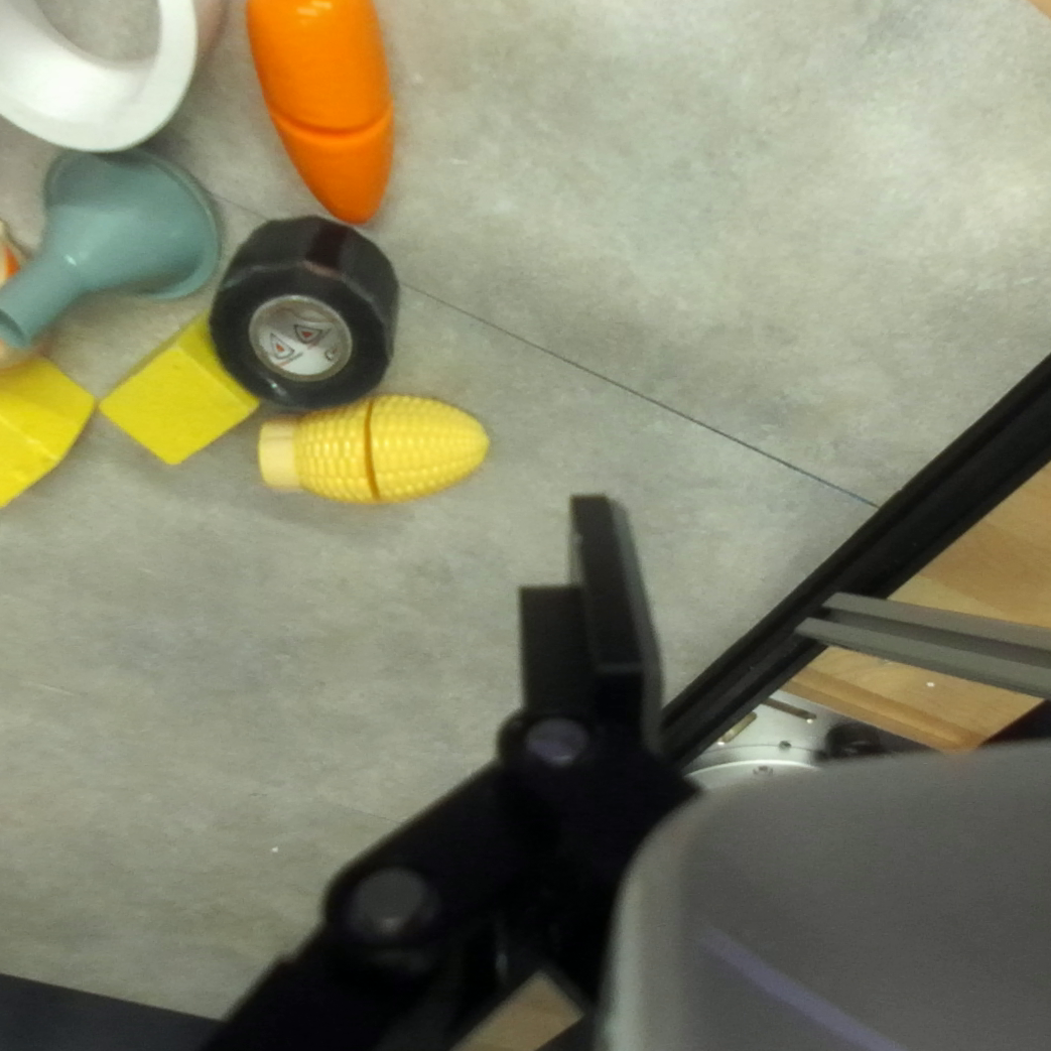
Quick check: width of the toy corn? Reply in plain English.

A grasp on the toy corn requires a jaw opening of about 3.5cm.

What's the biggest dimension of the toy corn? Reply in plain English.

Along its longest axis, the toy corn measures 7.9cm.

How far off is the toy corn from whoever took this picture? Reply in plain English.

As far as I can tell, the toy corn is 36.2cm from the camera.

